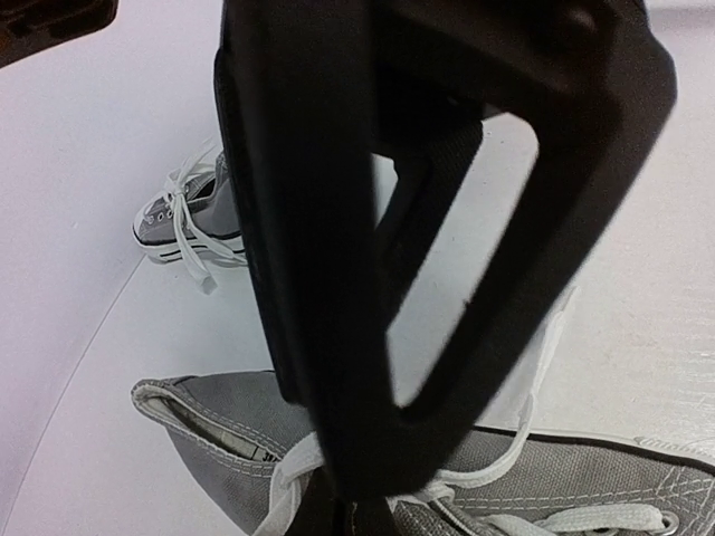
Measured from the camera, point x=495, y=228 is 186 mm away.
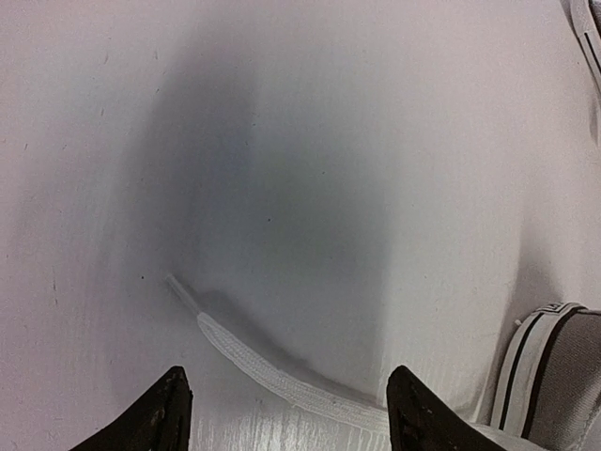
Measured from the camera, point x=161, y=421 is 69 mm away.
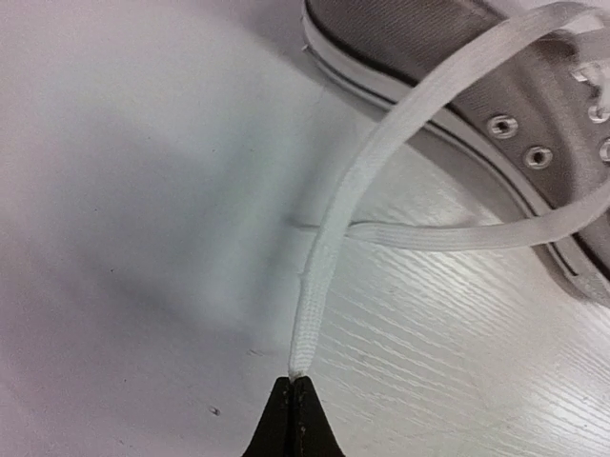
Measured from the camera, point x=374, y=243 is 126 mm away.
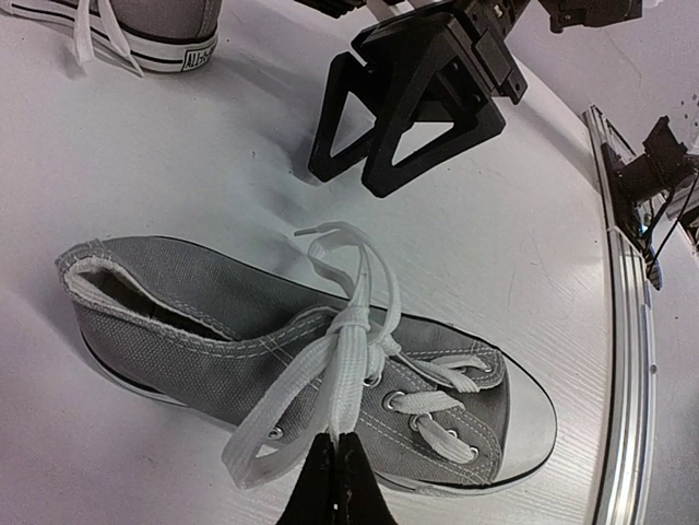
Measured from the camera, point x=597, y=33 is 429 mm away.
